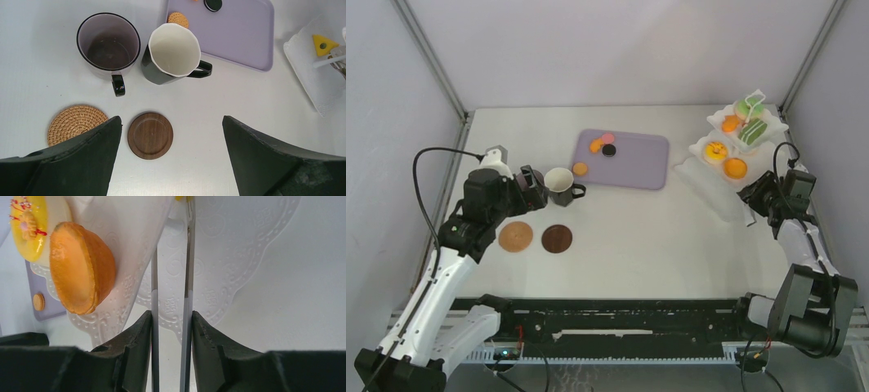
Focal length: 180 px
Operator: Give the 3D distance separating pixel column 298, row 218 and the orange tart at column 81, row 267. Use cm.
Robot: 19.8 cm.
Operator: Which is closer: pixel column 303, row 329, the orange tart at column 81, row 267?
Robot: The orange tart at column 81, row 267.
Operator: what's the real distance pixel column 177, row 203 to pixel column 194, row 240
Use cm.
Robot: 5.6 cm.
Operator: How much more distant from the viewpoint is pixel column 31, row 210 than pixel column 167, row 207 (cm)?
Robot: 3.3 cm.
